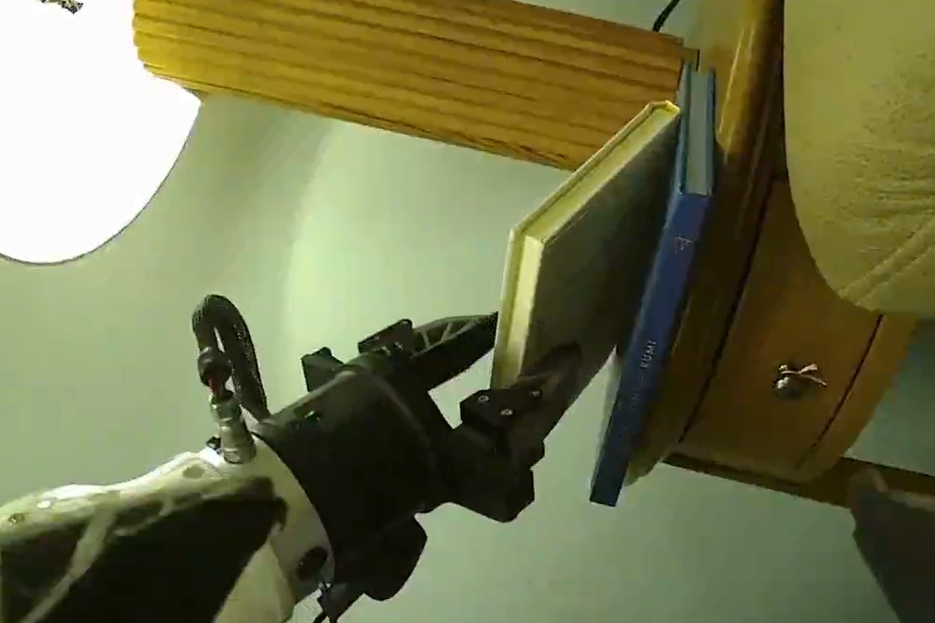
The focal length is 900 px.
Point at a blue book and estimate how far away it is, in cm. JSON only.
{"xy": [641, 362], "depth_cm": 41.6}
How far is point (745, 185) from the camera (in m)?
0.449
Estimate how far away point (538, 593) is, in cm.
91.9
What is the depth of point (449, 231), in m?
1.035
